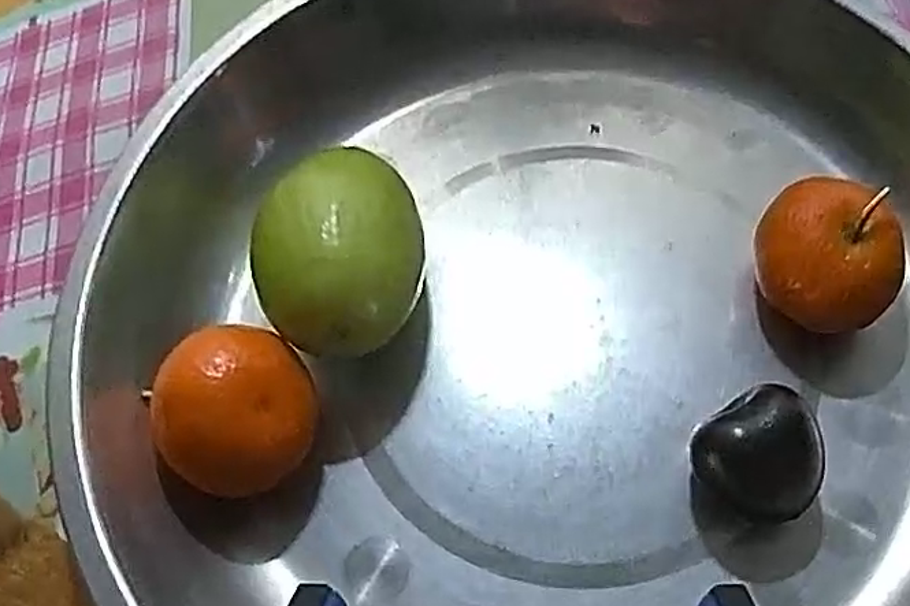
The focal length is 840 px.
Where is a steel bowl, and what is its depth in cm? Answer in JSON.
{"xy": [590, 107], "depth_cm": 21.7}
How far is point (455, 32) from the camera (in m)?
0.215
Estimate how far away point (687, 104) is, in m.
0.215
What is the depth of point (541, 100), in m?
0.218
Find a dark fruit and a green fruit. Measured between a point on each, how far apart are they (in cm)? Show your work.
Dark fruit: pixel (758, 453), depth ≈ 16.0 cm
Green fruit: pixel (340, 249), depth ≈ 16.5 cm
Difference in the image plane ≈ 9.2 cm
Depth difference = 16.5 − 16.0 = 0.5 cm
Straight-line distance = √(difference in the image plane² + depth difference²) = √(9.2² + 0.5²) = 9.2 cm
